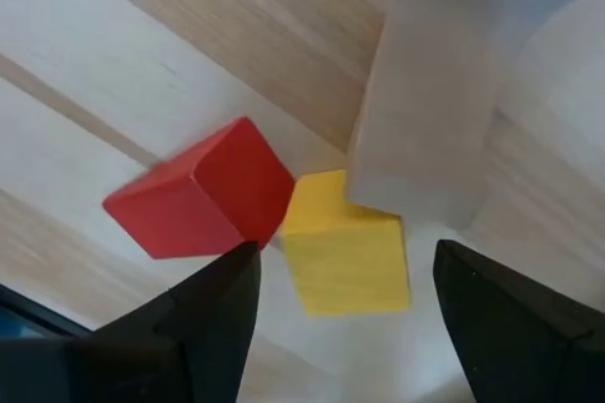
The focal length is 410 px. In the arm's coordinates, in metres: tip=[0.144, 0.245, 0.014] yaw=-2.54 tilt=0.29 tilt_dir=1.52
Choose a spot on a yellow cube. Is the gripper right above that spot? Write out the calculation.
Yellow cube: pixel (343, 258)
Where the gripper would land: (350, 258)
Gap right in the picture ≈ -0.002 m
Gap up in the picture ≈ 0.006 m
Picture right, in the arm's axes = (cos(yaw), sin(yaw)) = (cos(-2.54), sin(-2.54)) = (-0.824, -0.566)
Picture up, in the arm's axes = (-sin(yaw), cos(yaw)) = (0.566, -0.824)
Move = gap right * picture right + gap up * picture up = -0.002 * (-0.824, -0.566) + 0.006 * (0.566, -0.824) = (0.005, -0.004) m
New position = tip + move = (0.144, 0.245) + (0.005, -0.004) = (0.149, 0.241) m
Length of the move = sqrt(0.005^2 + (-0.004)^2) = 0.006 m
Lined up (within 0.02 m)? 0.006 < 0.02, so yes
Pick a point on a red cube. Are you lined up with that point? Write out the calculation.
Red cube: pixel (201, 190)
Where the gripper would land: (350, 258)
Gap right in the picture ≈ -0.038 m
Gap up in the picture ≈ 0.020 m
Picture right, in the arm's axes = (cos(yaw), sin(yaw)) = (cos(-2.54), sin(-2.54)) = (-0.824, -0.566)
Picture up, in the arm's axes = (-sin(yaw), cos(yaw)) = (0.566, -0.824)
Move = gap right * picture right + gap up * picture up = -0.038 * (-0.824, -0.566) + 0.020 * (0.566, -0.824) = (0.043, 0.005) m
New position = tip + move = (0.144, 0.245) + (0.043, 0.005) = (0.187, 0.250) m
Length of the move = sqrt(0.043^2 + 0.005^2) = 0.043 m
Lined up (within 0.02 m)? 0.043 >= 0.02, so no
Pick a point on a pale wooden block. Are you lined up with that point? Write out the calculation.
Pale wooden block: pixel (438, 100)
Where the gripper would land: (350, 258)
Gap right in the picture ≈ 0.016 m
Gap up in the picture ≈ 0.043 m
Picture right, in the arm's axes = (cos(yaw), sin(yaw)) = (cos(-2.54), sin(-2.54)) = (-0.824, -0.566)
Picture up, in the arm's axes = (-sin(yaw), cos(yaw)) = (0.566, -0.824)
Move = gap right * picture right + gap up * picture up = 0.016 * (-0.824, -0.566) + 0.043 * (0.566, -0.824) = (0.011, -0.044) m
New position = tip + move = (0.144, 0.245) + (0.011, -0.044) = (0.155, 0.201) m
Length of the move = sqrt(0.011^2 + (-0.044)^2) = 0.045 m
Lined up (within 0.02 m)? 0.045 >= 0.02, so no
